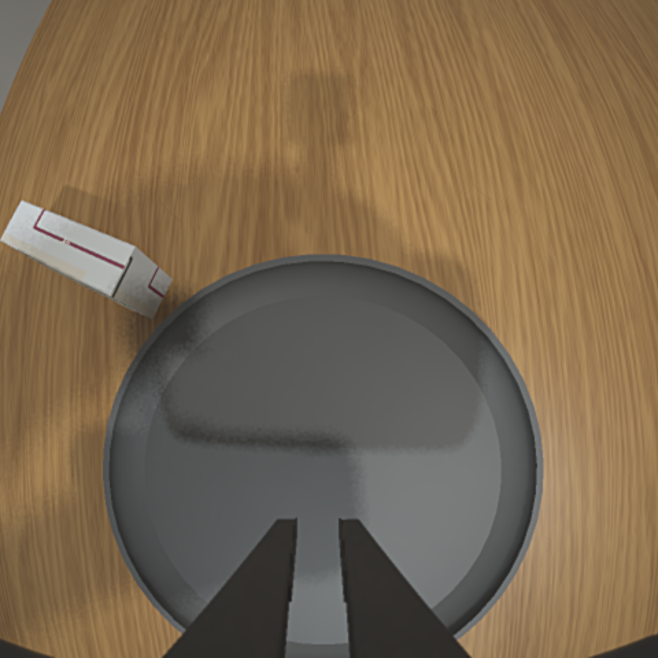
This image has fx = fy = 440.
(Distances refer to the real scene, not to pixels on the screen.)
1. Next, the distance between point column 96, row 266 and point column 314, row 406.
About 11.2 cm
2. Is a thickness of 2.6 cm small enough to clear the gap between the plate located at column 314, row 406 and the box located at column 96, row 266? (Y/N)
N
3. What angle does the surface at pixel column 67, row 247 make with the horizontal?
About 0 deg
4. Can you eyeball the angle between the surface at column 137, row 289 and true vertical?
About 0 deg
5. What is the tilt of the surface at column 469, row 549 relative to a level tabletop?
About 0 deg
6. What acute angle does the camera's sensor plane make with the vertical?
About 78 deg
